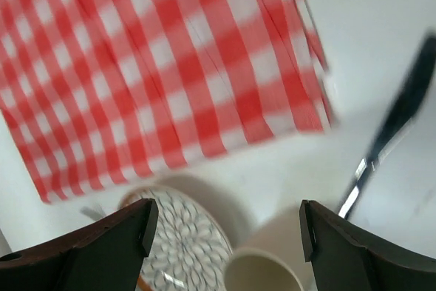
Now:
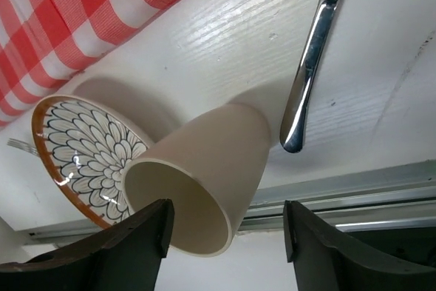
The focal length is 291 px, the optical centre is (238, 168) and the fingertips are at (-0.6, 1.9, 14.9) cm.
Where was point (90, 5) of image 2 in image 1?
[203, 134]
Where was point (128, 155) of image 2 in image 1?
[192, 234]
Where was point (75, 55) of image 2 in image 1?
[178, 160]
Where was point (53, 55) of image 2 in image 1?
[160, 157]
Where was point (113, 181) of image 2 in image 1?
[168, 254]
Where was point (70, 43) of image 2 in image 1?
[178, 152]
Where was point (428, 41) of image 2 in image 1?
[431, 197]
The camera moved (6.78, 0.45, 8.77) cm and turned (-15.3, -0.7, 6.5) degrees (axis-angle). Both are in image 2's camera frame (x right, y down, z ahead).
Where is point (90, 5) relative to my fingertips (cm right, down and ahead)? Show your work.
In image 1: (203, 134)
Lens distortion: small
Without the rotation = (203, 134) rotated by (15.3, 0.7, -6.5) degrees = (196, 55)
Disparity in x = 196 − 90 = 106 px
Pixels from centre = 196 − 238 = -42 px
Depth = (focal length × move right − pixels from centre × move ahead) / disparity = (291 × 6.78 − (-42) × 8.77) / 106 = (1972.98 − (-368.34)) / 106 = 2341.32 / 106 = 22.1 cm
Right of the camera ≈ -11.4 cm
Down from the camera ≈ -12.6 cm
From the fingertips = (right, down, depth) − fingertips = (-11.4, -12.6, 22.1) − (-0.6, 1.9, 14.9) = (-10.8, -14.5, 7.2) cm
Would closing now pinch that exact spot? no
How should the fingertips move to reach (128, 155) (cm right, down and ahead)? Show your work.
In image 1: (192, 234)
Lens distortion: small
Without the rotation = (192, 234) rotated by (15.3, 0.7, -6.5) degrees = (200, 160)
Disparity in x = 200 − 128 = 72 px
Pixels from centre = 200 − 238 = -38 px
Depth = (focal length × move right − pixels from centre × move ahead) / disparity = (291 × 6.78 − (-38) × 8.77) / 72 = (1972.98 − (-333.26)) / 72 = 2306.24 / 72 = 32.0 cm
Right of the camera ≈ -12.2 cm
Down from the camera ≈ -1.5 cm
From the fingertips = (right, down, depth) − fingertips = (-12.2, -1.5, 32.0) − (-0.6, 1.9, 14.9) = (-11.6, -3.4, 17.1) cm
Would closing now pinch that exact spot? no
